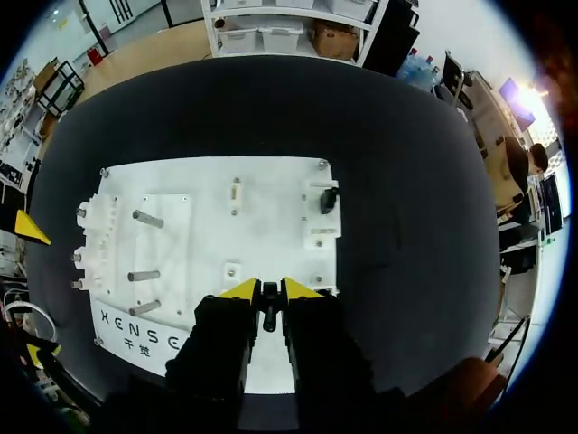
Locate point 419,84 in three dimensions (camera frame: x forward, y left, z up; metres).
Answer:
(1.078, -1.281, 1.151)

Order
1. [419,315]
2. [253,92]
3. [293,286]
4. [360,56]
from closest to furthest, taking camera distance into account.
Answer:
[293,286]
[419,315]
[253,92]
[360,56]

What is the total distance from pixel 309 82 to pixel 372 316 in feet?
1.011

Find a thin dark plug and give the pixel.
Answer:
(268, 313)

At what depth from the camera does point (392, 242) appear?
0.581ft

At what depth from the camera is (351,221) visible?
0.595 feet

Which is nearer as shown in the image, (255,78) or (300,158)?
(300,158)

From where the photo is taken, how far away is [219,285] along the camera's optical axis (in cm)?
15.7

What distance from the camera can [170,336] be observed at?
13.9 centimetres

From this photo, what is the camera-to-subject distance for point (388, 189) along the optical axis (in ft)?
0.632

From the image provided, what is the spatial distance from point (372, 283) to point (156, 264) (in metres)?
0.214

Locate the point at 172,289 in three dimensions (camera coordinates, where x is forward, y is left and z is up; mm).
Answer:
(149, 100, -74)

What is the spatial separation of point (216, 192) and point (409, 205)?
0.217m

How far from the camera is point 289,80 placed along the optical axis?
23.0 cm

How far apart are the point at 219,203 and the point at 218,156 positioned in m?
0.052

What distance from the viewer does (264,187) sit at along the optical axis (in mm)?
182

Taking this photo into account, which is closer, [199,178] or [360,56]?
[199,178]

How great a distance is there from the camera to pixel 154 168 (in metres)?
0.183
